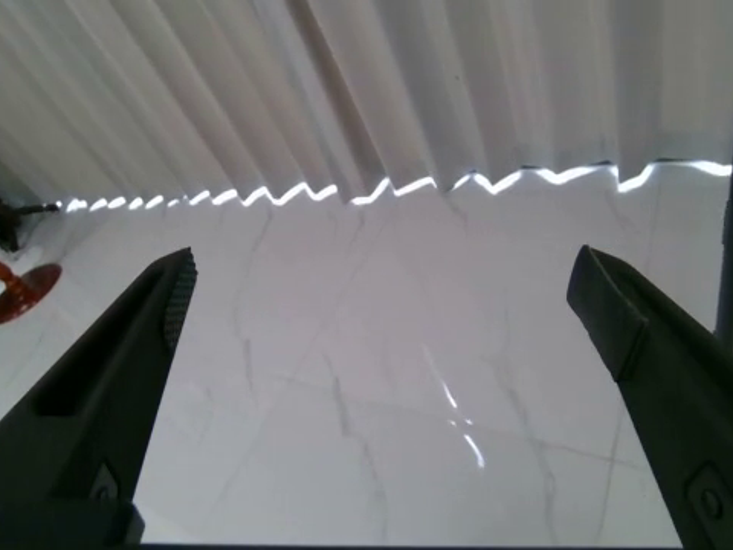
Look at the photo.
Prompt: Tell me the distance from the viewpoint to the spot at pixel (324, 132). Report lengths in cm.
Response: About 157.2 cm.

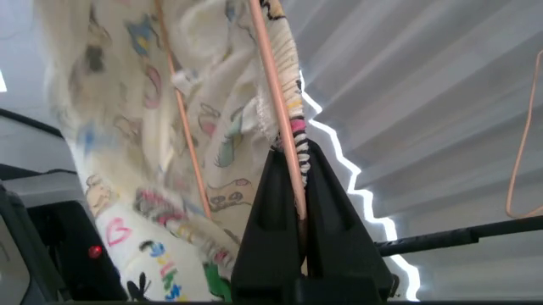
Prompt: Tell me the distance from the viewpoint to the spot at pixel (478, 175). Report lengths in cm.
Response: About 105.0 cm.

